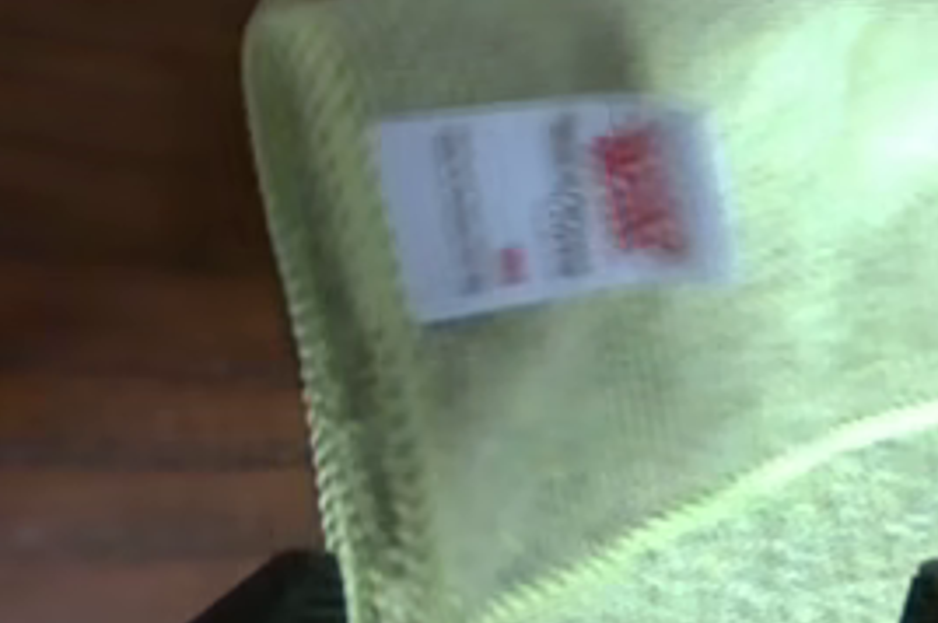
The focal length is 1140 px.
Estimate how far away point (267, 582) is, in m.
0.084
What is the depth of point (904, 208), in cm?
17.5
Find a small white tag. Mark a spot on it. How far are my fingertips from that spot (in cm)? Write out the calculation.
Where the fingertips would meet: pixel (603, 611), depth ≈ 9.5 cm
Small white tag: pixel (554, 194), depth ≈ 12.7 cm
Forward = object depth - fingertip depth = 12.7 - 9.5 = 3.2 cm
Right of the fingertips ≈ -0.6 cm
Down from the fingertips ≈ -3.5 cm
Distance = sqrt(forward^2 + right^2 + down^2) = sqrt(3.2^2 + (-0.6)^2 + (-3.5)^2) = 4.8 cm
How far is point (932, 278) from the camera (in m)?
0.180
